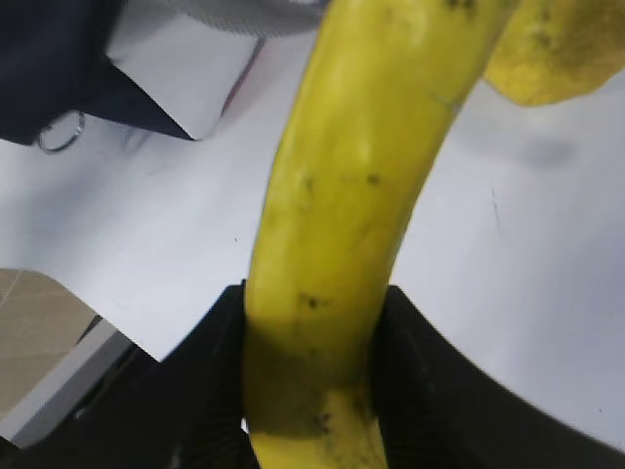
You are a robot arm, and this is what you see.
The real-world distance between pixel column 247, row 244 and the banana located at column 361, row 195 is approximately 22.5 centimeters.
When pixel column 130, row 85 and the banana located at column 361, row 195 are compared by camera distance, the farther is pixel column 130, row 85.
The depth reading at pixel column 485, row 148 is 27.5 centimeters.
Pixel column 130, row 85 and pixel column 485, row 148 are 19.2 centimeters apart.
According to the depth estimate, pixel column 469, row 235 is 28.2 centimeters from the camera.
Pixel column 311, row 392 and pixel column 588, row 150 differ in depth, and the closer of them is pixel column 311, row 392.
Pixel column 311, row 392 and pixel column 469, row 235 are 20.7 centimeters apart.
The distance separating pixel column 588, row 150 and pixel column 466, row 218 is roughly 7.4 centimeters.
